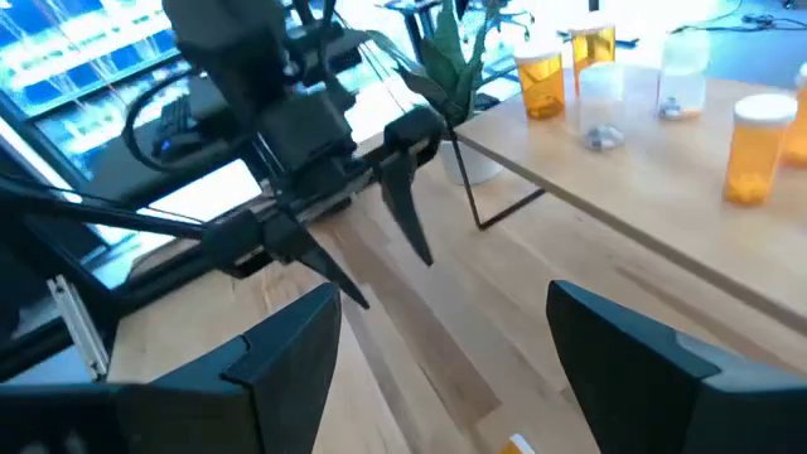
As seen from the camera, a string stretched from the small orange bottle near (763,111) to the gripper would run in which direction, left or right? Left
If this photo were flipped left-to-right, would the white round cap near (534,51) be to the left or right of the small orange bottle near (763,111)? Right
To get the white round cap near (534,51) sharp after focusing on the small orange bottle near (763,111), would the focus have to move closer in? No
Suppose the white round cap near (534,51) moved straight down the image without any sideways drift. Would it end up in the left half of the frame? No
